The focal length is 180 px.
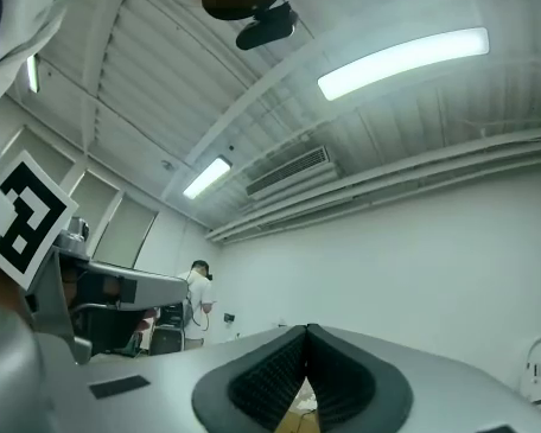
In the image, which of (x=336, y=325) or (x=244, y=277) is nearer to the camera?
(x=336, y=325)

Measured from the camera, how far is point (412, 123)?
134.1 centimetres

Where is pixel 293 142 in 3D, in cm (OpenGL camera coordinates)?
(24.0, 83.3, -197.3)

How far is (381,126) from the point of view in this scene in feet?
4.912

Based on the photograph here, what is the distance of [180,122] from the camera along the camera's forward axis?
2011 millimetres

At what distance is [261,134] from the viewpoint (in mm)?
1975

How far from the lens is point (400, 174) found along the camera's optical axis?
1.484 metres

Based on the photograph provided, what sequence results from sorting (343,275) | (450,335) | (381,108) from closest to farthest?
(450,335) → (381,108) → (343,275)

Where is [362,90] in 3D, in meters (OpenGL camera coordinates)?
(0.736, 1.119, -1.282)

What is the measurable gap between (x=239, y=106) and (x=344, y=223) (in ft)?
5.606

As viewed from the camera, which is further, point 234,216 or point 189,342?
point 234,216

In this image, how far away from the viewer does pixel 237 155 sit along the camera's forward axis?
2334 mm

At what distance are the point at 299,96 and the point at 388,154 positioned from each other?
1135mm

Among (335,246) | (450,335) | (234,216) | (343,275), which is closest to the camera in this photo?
(450,335)

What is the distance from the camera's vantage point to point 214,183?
111.93 inches

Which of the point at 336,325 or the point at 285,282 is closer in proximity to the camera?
the point at 336,325

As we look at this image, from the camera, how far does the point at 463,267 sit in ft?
2.977

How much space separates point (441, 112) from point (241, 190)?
9.094 ft

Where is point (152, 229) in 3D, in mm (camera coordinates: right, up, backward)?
(-2385, -210, -3424)

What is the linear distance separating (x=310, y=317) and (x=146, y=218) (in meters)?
3.587

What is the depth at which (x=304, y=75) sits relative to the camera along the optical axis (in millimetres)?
1351

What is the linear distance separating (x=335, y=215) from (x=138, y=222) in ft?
11.978

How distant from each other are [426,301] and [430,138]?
5.341ft
